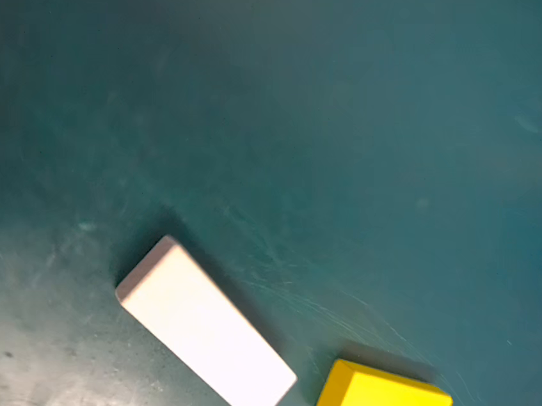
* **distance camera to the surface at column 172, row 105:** 150 millimetres.
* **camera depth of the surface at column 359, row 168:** 203 millimetres.
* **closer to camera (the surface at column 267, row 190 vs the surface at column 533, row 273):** The surface at column 267, row 190.
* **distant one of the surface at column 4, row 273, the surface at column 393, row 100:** The surface at column 393, row 100.
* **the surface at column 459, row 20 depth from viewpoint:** 214 millimetres.
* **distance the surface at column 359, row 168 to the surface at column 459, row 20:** 83 millimetres.
